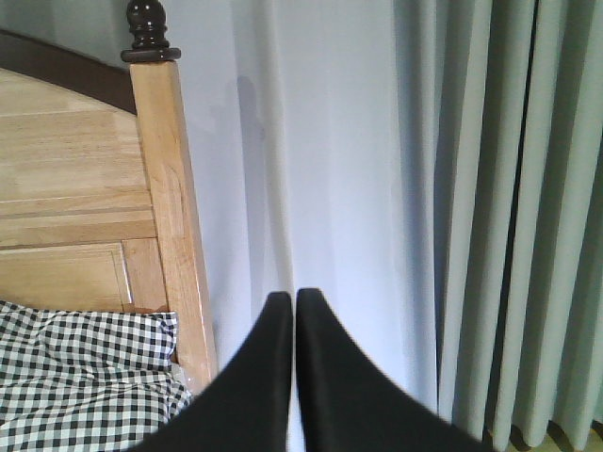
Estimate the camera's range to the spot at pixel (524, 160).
I'd say 96.8 cm.
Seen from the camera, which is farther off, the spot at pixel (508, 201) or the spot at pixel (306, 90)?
I'd go with the spot at pixel (508, 201).
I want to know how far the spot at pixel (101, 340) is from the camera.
The camera is 82.0 cm from the spot at pixel (101, 340).
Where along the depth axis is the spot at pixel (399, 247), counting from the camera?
Somewhere near 92.8 cm.
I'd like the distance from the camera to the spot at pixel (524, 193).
It's about 98.8 cm away.
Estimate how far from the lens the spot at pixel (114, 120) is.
The spot at pixel (114, 120) sits about 76.8 cm away.
